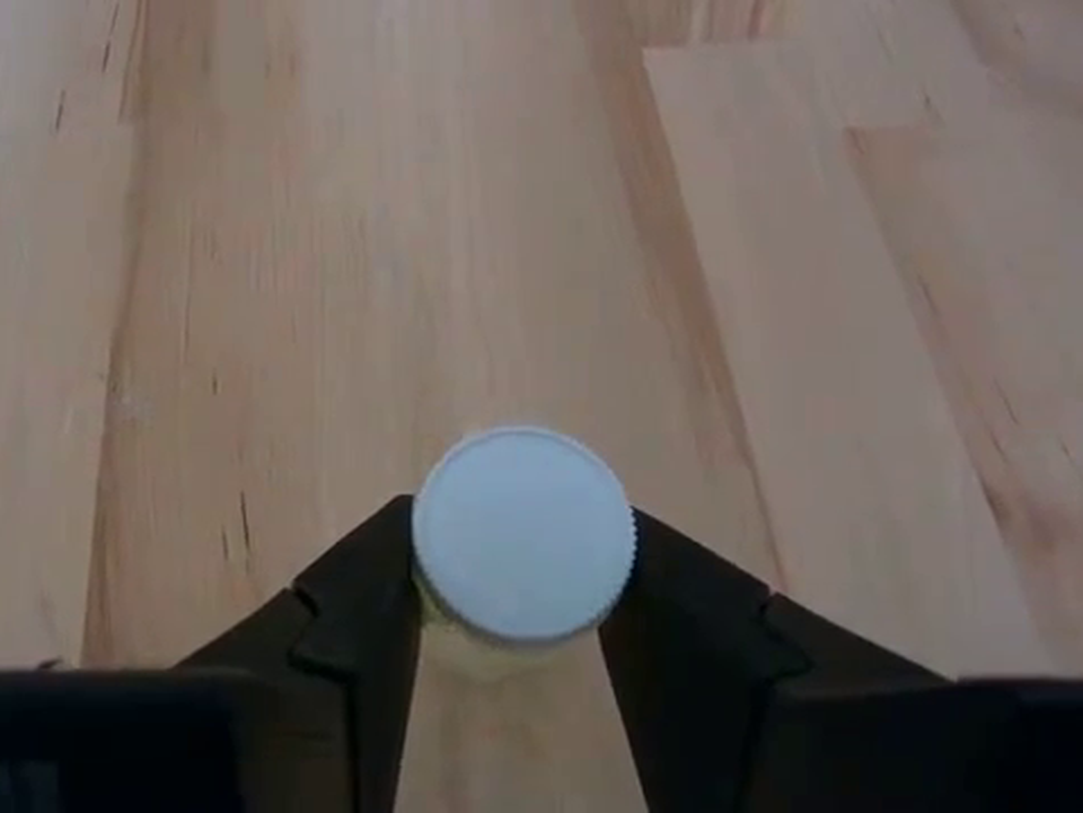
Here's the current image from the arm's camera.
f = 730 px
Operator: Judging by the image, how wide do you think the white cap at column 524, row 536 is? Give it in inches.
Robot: 1.0
